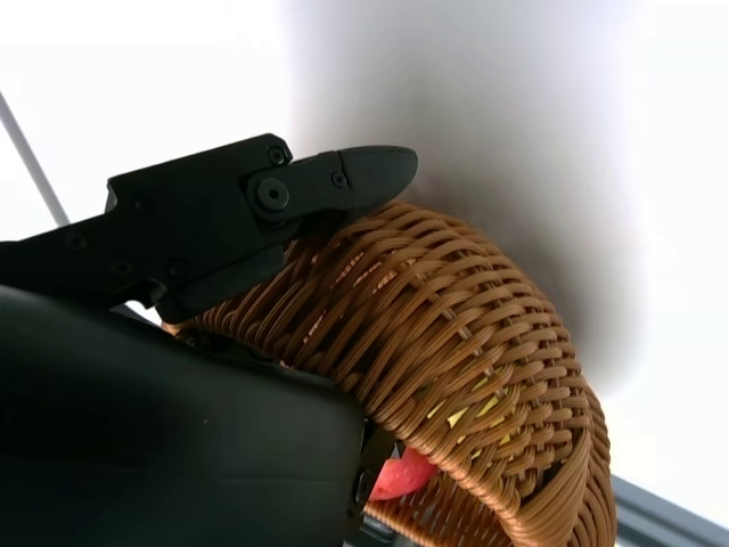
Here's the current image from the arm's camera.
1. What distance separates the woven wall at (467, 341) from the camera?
4 inches
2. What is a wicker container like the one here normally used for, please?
Holding or carrying things.
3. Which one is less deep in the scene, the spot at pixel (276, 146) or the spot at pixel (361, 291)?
The spot at pixel (276, 146)
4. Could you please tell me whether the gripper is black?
Yes, the gripper is black.
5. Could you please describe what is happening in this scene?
A black robotic gripper is at the rim of a brown woven basket, which appears tilted against a bright white background. Something pinkish-red can be seen at the basket's opening, and hints of yellow show through the weave. A soft grey shadow falls across the white surface behind it.
